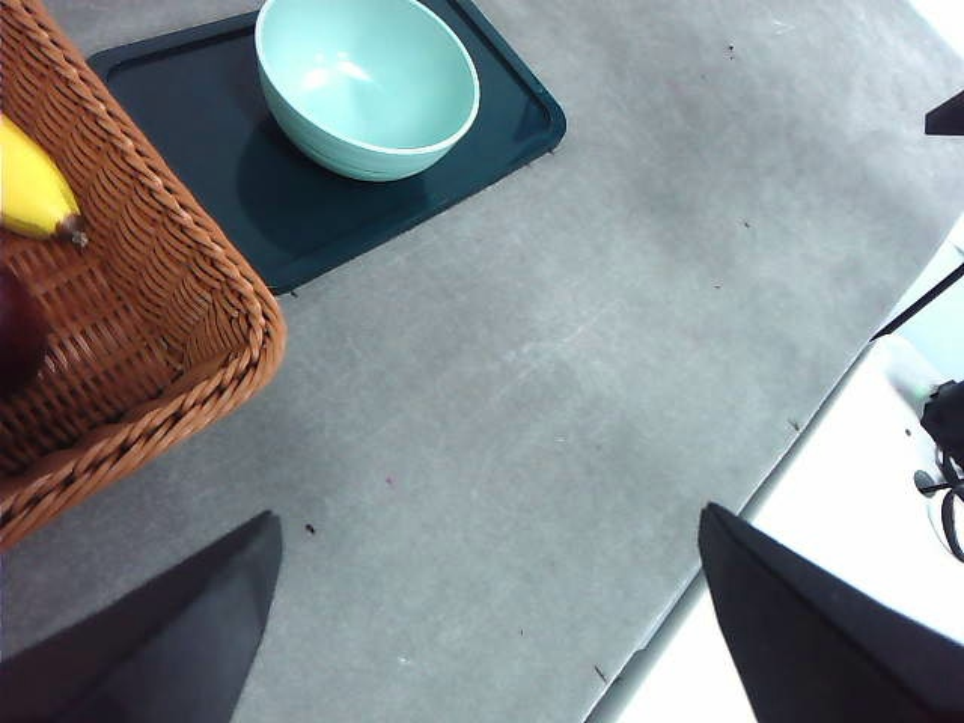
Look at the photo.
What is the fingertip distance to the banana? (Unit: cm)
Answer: 26.2 cm.
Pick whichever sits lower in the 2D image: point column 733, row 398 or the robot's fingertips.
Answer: The robot's fingertips.
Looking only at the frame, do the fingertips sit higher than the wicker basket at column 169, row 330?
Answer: No.
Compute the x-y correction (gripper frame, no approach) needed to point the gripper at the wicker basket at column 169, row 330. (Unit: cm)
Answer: Left: 14.8 cm / down: 2.5 cm.
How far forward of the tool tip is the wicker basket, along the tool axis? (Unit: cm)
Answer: 19.2 cm.
